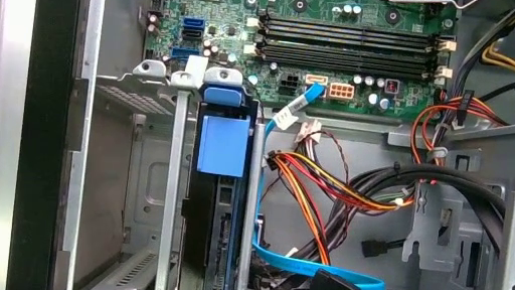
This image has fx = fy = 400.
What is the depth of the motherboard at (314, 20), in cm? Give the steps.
Actual span: about 24.9 cm
Edge pixels: (147, 13), (454, 27)
Span in pixels = sqrt((454 - 147)^2 + (27 - 13)^2) = 307 px
Distance from the camera = focal length * actual span / span in pixels = 400 * 24.9 / 307 = 32.4 cm
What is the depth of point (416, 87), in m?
0.323
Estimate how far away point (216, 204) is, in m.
0.191
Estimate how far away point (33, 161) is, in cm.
17.1
